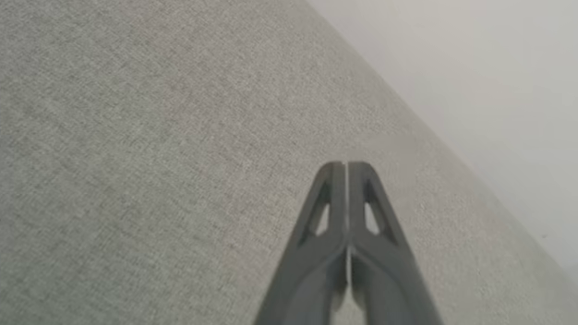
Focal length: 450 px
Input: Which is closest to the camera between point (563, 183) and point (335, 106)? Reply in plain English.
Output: Between point (563, 183) and point (335, 106), the lens is nearest to point (335, 106).
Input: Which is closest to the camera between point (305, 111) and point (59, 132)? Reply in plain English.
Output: Between point (305, 111) and point (59, 132), the lens is nearest to point (59, 132).
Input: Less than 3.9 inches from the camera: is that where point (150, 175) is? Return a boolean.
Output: false
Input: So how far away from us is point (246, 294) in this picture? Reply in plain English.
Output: Point (246, 294) lies at roughly 8.4 inches from the camera.
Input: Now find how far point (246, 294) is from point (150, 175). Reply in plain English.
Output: distance from point (150, 175) to point (246, 294) is roughly 2.7 inches
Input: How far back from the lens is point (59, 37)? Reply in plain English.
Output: The image puts point (59, 37) at a depth of 8.5 inches.
